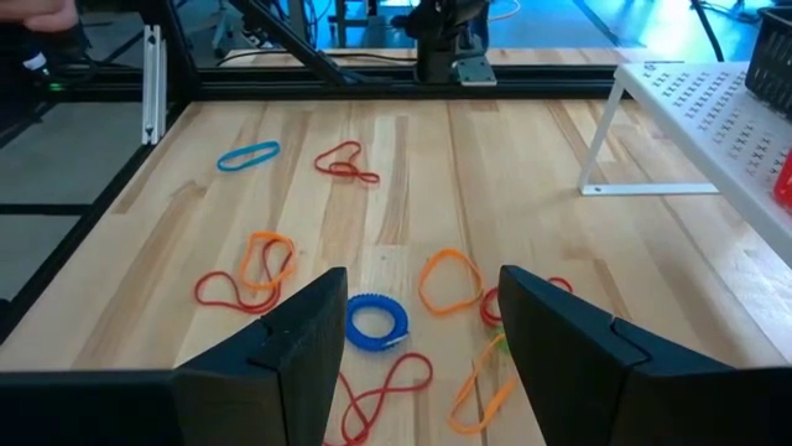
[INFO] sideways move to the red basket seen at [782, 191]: right by 20 cm
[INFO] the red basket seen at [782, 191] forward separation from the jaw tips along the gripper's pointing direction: 11 cm
